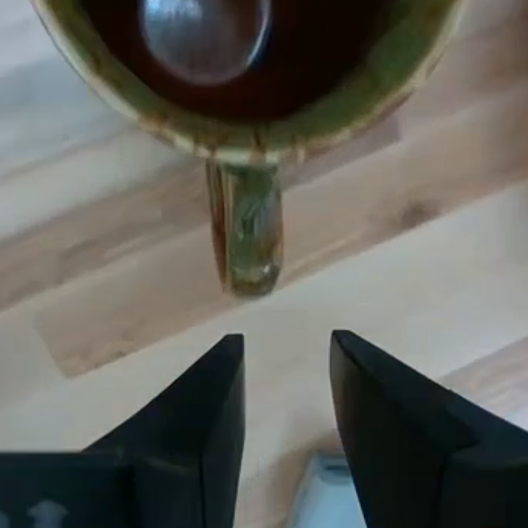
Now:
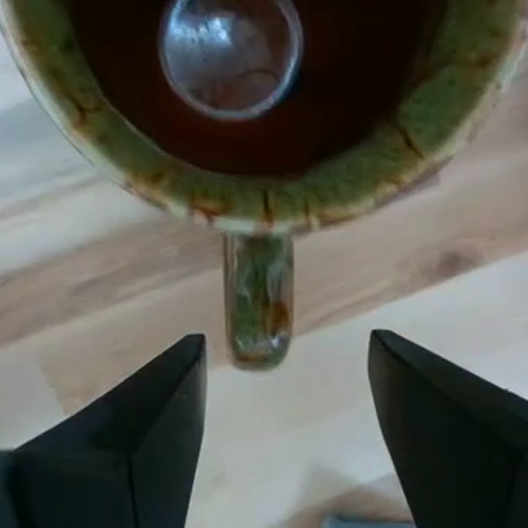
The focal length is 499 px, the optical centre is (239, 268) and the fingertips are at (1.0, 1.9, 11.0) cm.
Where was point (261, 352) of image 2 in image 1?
[254, 278]
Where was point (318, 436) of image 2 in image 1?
[302, 380]
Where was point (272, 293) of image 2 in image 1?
[265, 223]
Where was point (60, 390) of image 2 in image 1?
[57, 351]
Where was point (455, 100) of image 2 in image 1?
[413, 45]
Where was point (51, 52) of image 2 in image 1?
[68, 10]
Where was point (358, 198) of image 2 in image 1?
[336, 130]
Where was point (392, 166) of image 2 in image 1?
[363, 103]
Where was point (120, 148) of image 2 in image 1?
[130, 93]
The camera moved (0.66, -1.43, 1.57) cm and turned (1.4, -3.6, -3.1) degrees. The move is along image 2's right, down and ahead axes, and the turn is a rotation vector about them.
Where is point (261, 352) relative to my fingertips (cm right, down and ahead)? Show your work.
Match in image 1: (254, 278)
Lens distortion: small
Corrected for the turn = (254, 278) rotated by (-1.4, 3.6, 3.1) degrees = (285, 292)
Disparity in y = 292 - 352 = -60 px
Pixels from centre = 292 - 268 = 24 px
Depth = (focal length * move down - pixels from centre * move ahead) / disparity = (499 * (-1.43) - 24 * 1.57) / (-60) = (-713.57 - 37.68) / (-60) = -751.25 / (-60) = 12.5 cm
Right of the camera = (x - centre x) * depth / focal length = (261 - 239) * 12.5 / 499 = 0.6 cm
Down from the camera = (y - centre y) * depth / focal length = (352 - 268) * 12.5 / 499 = 2.1 cm
Offset = (right, down, depth) - fingertips = (0.6, 2.1, 12.5) - (1.0, 1.9, 11.0) = (-0.4, 0.2, 1.5) cm
Between the fingers? maybe
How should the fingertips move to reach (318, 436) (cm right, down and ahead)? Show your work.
Match in image 1: (302, 380)
Lens distortion: small
Corrected for the turn = (302, 380) rotated by (-1.4, 3.6, 3.1) degrees = (328, 398)
Disparity in y = 398 - 436 = -38 px
Pixels from centre = 398 - 268 = 130 px
Depth = (focal length * move down - pixels from centre * move ahead) / disparity = (499 * (-1.43) - 130 * 1.57) / (-38) = (-713.57 - 204.1) / (-38) = -917.67 / (-38) = 24.1 cm
Right of the camera = (x - centre x) * depth / focal length = (318 - 239) * 24.1 / 499 = 3.8 cm
Down from the camera = (y - centre y) * depth / focal length = (436 - 268) * 24.1 / 499 = 8.1 cm
Offset = (right, down, depth) - fingertips = (3.8, 8.1, 24.1) - (1.0, 1.9, 11.0) = (2.8, 6.2, 13.1) cm
Between the fingers? no
